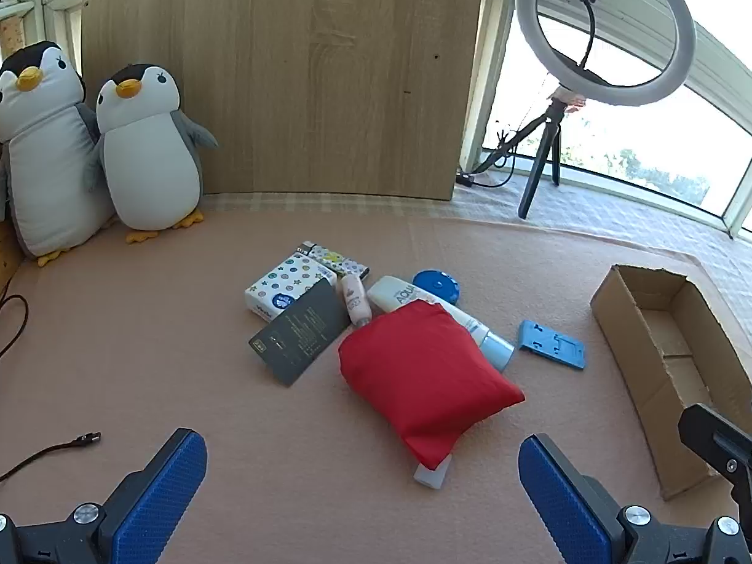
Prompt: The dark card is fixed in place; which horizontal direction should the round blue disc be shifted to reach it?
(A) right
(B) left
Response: B

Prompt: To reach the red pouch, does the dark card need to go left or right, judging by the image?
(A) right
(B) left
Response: A

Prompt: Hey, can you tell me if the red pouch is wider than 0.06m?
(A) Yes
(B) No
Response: A

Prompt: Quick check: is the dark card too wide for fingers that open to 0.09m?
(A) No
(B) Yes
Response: A

